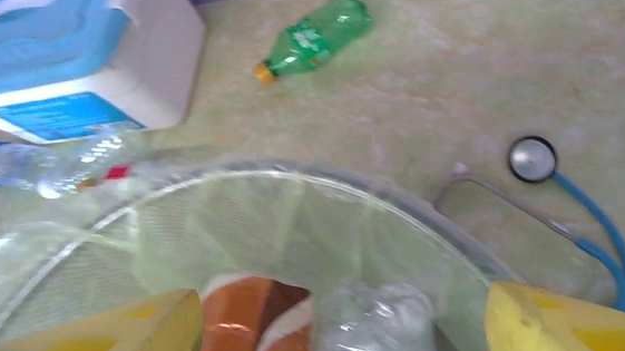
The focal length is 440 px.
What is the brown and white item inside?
The round, plastic-lined container
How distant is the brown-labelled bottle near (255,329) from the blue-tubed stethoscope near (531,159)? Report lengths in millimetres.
315 millimetres.
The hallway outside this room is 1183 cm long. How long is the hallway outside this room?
1183 cm
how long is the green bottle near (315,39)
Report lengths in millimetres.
162 millimetres.
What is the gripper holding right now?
Nothing that can be seen
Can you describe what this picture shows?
Yellow gripper fingers reach over a round container lined with clear plastic that holds a brown and white item and some clear plastic, with a green bottle, a stethoscope, a clear bottle and a white and blue container on the surface around it.
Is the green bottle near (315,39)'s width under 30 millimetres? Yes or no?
No.
